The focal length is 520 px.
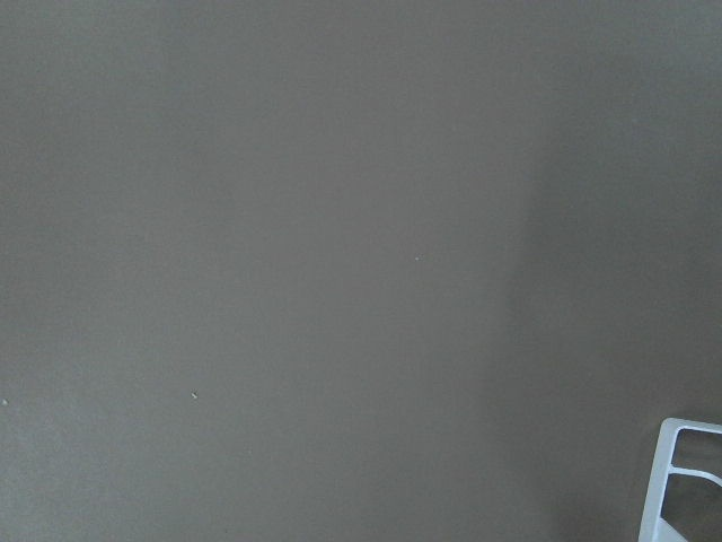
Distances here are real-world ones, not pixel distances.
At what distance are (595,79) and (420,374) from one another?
194 mm

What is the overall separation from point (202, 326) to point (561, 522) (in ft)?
0.783

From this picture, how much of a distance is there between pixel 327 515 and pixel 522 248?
19.1cm

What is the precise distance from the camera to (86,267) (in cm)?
29.4

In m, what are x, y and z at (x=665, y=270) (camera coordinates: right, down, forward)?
(0.175, -0.002, 0.302)

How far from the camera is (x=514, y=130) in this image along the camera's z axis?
0.296 meters

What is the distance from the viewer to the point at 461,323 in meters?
0.302

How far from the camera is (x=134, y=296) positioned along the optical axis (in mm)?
296

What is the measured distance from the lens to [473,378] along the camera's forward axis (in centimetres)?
30.4

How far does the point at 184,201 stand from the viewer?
0.294m

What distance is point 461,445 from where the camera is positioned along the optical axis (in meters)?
0.306

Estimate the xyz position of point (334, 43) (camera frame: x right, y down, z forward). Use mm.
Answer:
(-15, -128, 292)

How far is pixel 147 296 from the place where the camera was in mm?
296

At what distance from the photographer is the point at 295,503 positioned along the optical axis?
305mm

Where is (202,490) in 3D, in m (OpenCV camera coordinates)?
(-0.092, 0.125, 0.303)

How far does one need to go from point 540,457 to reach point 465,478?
1.80 inches

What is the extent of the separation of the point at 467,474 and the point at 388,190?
17.1 cm

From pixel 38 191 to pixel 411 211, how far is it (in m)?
0.209
